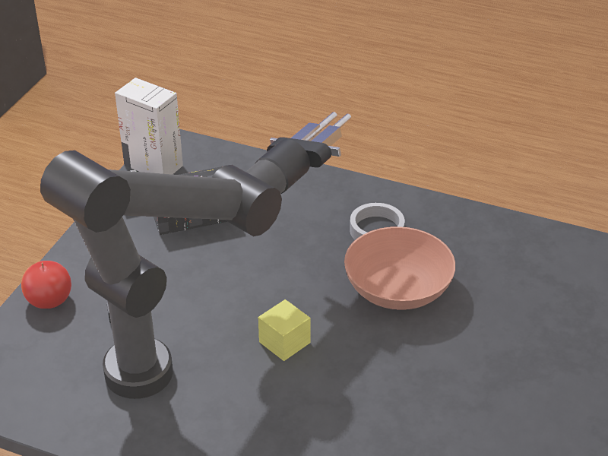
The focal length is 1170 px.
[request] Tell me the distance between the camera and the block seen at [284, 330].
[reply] around 1.77 m
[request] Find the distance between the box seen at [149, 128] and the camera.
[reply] around 2.08 m
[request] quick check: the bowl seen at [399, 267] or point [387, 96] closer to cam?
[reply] the bowl seen at [399, 267]
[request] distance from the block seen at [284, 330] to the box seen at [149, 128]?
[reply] around 0.51 m
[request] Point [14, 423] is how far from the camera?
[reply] around 1.71 m
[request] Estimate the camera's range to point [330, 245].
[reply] around 2.00 m
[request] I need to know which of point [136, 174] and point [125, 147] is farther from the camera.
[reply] point [125, 147]
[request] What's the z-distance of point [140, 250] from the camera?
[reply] around 2.00 m
